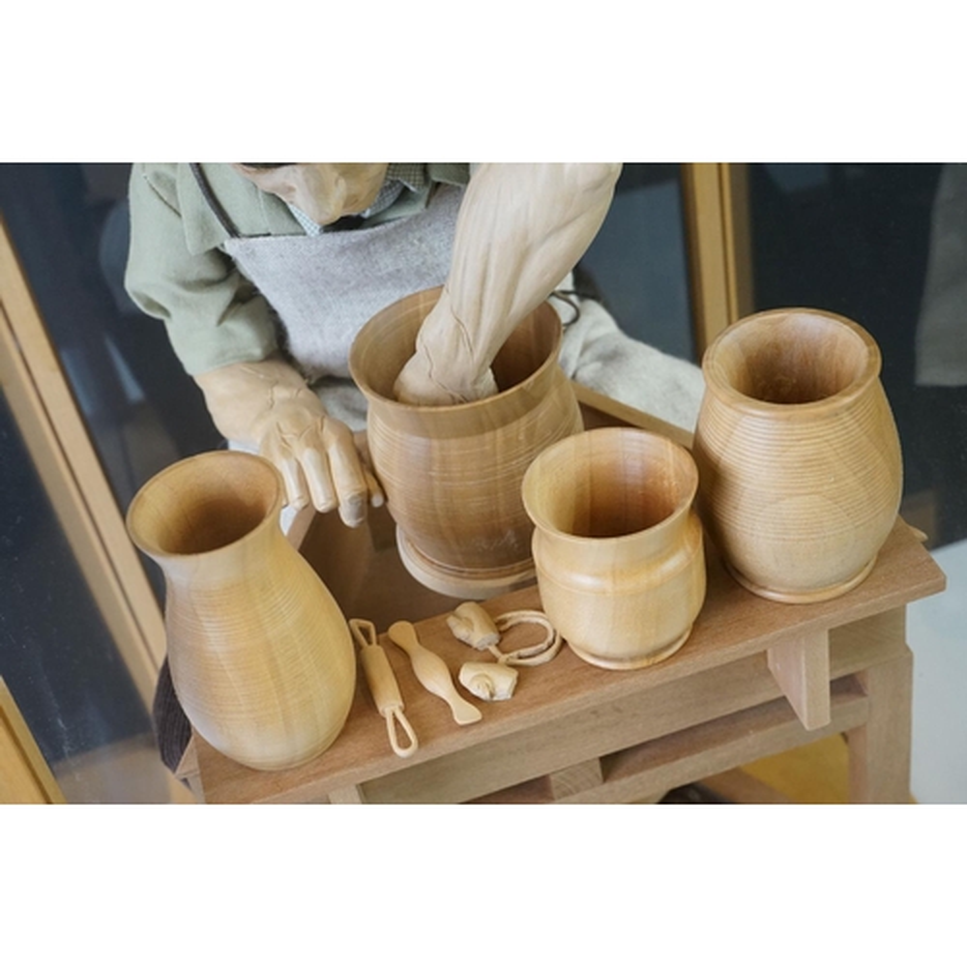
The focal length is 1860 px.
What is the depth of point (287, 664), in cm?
62.1
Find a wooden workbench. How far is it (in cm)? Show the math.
Location: (617, 710)
Opposite edges: (194, 739), (908, 664)
Size in the image = √((908 − 194)² + (739 − 664)²) = 718 px
True size ≈ 27.3 cm
Distance from the camera = focal length × true size ÷ size in the image = 1860 × 27.3 ÷ 718 = 70.7 cm
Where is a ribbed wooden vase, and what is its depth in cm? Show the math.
Location: (244, 614)
Opposite edges: (190, 459), (298, 761)
Size in the image = √((298 − 190)² + (761 − 459)²) = 321 px
True size ≈ 10.7 cm
Distance from the camera = focal length × true size ÷ size in the image = 1860 × 10.7 ÷ 321 = 62.0 cm
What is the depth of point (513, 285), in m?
0.61
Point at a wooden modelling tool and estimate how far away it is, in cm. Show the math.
Location: (383, 687)
Opposite edges: (356, 617), (409, 757)
Size in the image = √((409 − 356)² + (757 − 617)²) = 150 px
True size ≈ 5.3 cm
Distance from the camera = focal length × true size ÷ size in the image = 1860 × 5.3 ÷ 150 = 65.7 cm
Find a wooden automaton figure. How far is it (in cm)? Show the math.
Location: (352, 262)
Opposite edges: (126, 285), (695, 366)
Size in the image = √((695 − 126)² + (366 − 285)²) = 575 px
True size ≈ 24.3 cm
Distance from the camera = focal length × true size ÷ size in the image = 1860 × 24.3 ÷ 575 = 78.6 cm
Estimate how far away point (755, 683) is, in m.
0.72
